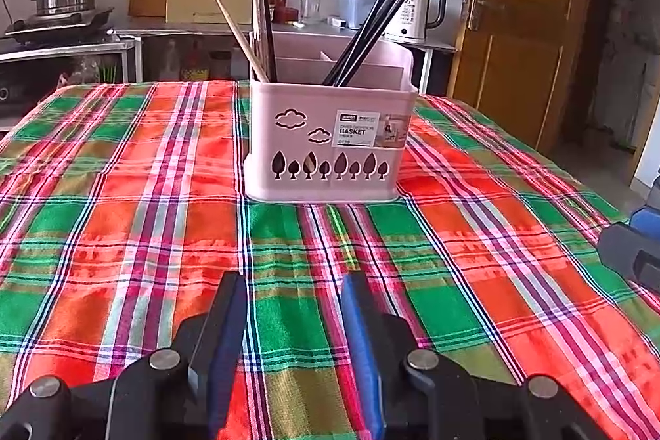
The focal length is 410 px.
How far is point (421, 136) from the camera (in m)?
0.550
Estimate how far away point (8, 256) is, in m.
0.254
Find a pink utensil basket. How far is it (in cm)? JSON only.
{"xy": [322, 143], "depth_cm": 35.0}
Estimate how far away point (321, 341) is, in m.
0.231
